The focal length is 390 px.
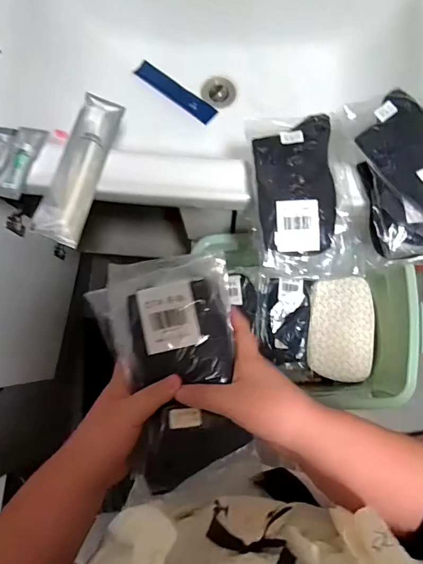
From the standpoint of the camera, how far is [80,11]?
2.082 feet

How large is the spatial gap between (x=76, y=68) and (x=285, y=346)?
1.959 feet

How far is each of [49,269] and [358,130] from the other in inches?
26.01

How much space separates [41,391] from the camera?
88.1 centimetres

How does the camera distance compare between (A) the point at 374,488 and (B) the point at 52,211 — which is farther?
(B) the point at 52,211

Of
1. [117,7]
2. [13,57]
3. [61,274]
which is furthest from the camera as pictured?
[61,274]

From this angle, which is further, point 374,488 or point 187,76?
point 187,76

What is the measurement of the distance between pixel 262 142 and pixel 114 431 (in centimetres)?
34.9

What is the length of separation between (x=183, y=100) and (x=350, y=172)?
0.344 meters

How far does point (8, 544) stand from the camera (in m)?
0.283

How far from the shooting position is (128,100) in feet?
2.173

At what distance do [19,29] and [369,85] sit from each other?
533 millimetres

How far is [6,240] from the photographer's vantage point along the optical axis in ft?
2.243

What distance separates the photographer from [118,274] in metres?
0.370

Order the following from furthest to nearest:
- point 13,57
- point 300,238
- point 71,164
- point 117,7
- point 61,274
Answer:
1. point 61,274
2. point 117,7
3. point 13,57
4. point 71,164
5. point 300,238

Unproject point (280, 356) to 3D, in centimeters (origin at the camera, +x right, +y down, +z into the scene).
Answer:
(12.8, 13.8, 72.7)

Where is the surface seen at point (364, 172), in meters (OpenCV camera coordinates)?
(0.187, -0.134, 0.480)

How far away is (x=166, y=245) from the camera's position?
97.3 centimetres

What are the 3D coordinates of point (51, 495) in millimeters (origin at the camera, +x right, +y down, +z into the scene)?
(-124, 165, 303)

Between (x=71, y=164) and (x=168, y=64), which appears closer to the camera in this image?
(x=71, y=164)

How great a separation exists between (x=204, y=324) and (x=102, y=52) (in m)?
0.559

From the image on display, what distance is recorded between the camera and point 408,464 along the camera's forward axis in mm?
270

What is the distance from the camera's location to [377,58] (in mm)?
613
